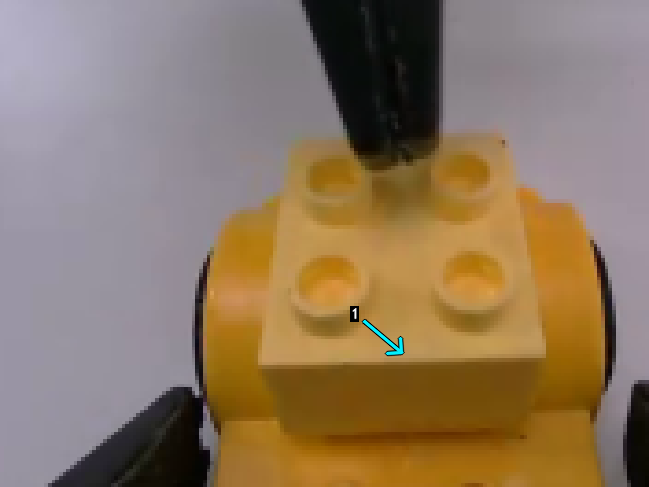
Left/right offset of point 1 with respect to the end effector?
2 mm left
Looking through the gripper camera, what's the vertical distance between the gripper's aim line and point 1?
21 mm up
